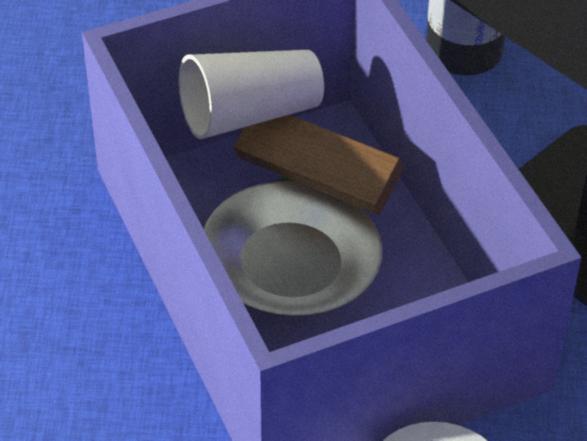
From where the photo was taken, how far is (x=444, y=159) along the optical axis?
4.690 feet

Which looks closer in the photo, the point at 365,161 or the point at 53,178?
the point at 365,161

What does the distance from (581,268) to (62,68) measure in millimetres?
536

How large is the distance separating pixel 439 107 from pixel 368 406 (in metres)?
0.268

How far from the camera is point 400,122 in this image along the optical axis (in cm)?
150.1

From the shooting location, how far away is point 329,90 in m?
1.587

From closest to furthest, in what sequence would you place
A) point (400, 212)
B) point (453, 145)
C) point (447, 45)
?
point (453, 145)
point (400, 212)
point (447, 45)

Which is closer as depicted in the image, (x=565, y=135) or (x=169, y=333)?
(x=169, y=333)

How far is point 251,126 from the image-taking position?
1474mm

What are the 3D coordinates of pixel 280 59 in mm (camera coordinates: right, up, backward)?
(-11, 136, -1439)

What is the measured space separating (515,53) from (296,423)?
54.5cm

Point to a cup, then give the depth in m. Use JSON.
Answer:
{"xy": [246, 88], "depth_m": 1.415}

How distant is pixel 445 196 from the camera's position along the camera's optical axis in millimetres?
1455

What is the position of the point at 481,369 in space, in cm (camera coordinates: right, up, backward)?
(14.6, -11.6, -132.3)

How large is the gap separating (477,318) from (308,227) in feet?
0.773

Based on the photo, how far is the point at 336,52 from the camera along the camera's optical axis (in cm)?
155.4

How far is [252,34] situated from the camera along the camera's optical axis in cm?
149.2

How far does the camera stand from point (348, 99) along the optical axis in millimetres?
1608
